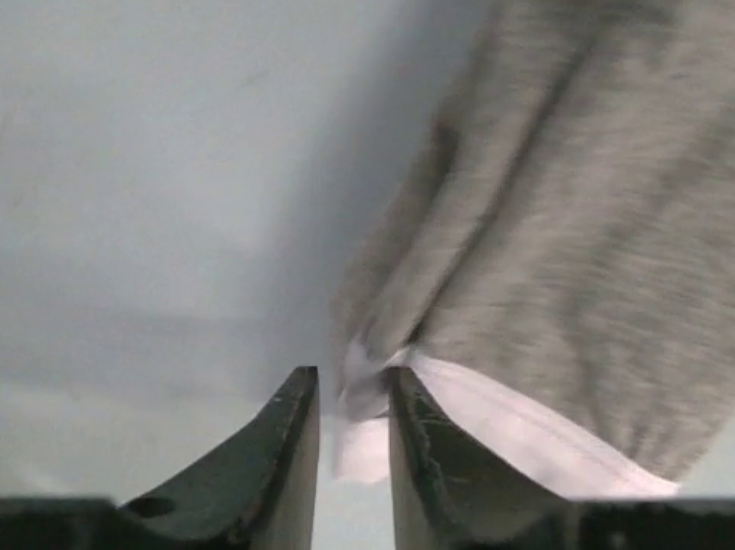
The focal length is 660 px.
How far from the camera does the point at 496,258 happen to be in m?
0.14

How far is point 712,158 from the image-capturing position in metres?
0.13

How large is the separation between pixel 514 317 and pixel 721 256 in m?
0.04

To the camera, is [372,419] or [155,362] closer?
[372,419]

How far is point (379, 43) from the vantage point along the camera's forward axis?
0.16 m

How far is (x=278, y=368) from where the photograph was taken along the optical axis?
0.20m

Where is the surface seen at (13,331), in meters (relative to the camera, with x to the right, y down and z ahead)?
(-0.124, 0.020, 0.227)

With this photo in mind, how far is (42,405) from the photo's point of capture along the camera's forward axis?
0.24m

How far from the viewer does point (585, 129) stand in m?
0.12

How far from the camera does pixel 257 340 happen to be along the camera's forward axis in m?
0.20

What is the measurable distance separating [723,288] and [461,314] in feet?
0.18

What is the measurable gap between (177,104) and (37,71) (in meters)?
0.04

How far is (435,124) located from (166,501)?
11.0 cm

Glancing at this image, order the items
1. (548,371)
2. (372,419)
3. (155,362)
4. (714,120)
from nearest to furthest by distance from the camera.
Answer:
(714,120) < (548,371) < (372,419) < (155,362)

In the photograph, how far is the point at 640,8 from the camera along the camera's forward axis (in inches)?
4.65

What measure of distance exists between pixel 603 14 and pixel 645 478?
101 millimetres

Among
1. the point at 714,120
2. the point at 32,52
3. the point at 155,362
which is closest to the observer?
the point at 714,120

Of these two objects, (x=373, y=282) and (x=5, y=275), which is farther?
(x=5, y=275)

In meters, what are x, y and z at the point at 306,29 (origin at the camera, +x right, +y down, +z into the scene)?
(-0.015, -0.062, 0.168)

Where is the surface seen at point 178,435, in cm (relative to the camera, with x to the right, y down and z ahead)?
(-6.5, 5.6, 22.5)

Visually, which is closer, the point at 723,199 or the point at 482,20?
the point at 723,199

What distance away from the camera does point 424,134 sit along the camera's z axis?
6.64 inches

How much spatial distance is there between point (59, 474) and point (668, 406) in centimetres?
21.5
